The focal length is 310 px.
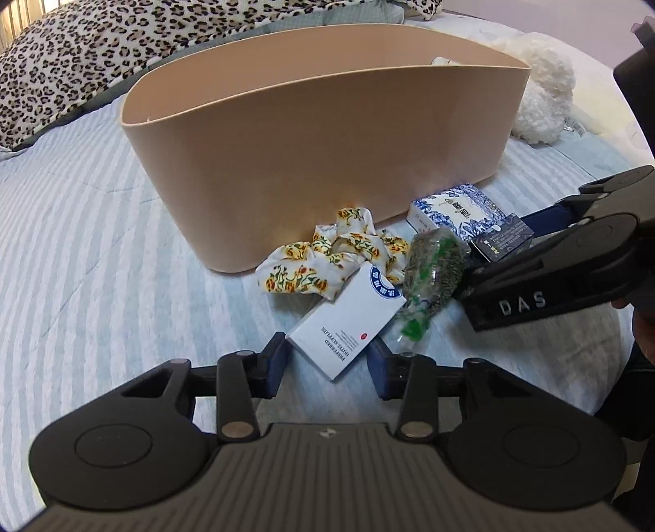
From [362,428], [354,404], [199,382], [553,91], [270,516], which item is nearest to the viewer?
[270,516]

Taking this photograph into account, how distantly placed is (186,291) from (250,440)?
147 millimetres

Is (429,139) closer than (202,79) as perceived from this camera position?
Yes

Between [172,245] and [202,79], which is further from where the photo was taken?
[202,79]

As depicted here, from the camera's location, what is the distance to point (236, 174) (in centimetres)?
13.0

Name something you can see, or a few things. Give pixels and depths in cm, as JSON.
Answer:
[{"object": "striped bedcover", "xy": [102, 245], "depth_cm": 21.1}, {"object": "white card box", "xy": [348, 323], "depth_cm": 14.8}]

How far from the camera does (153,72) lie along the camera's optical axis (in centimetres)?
19.6

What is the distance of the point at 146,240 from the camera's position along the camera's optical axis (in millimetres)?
214

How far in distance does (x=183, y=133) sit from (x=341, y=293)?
4.10 inches

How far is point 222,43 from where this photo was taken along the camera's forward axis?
0.534 meters

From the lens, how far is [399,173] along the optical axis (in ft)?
0.578

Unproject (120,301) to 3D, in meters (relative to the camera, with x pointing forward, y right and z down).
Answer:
(0.176, -0.145, 0.024)

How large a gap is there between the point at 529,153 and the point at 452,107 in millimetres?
225

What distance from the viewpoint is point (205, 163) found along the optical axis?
0.120 m

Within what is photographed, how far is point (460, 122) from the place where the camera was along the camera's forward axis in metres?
0.164

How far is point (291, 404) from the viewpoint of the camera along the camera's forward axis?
14.1 cm

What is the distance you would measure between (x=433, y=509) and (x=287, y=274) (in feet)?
0.412

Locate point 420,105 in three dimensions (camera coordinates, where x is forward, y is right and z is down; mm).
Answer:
(140, 48, -85)
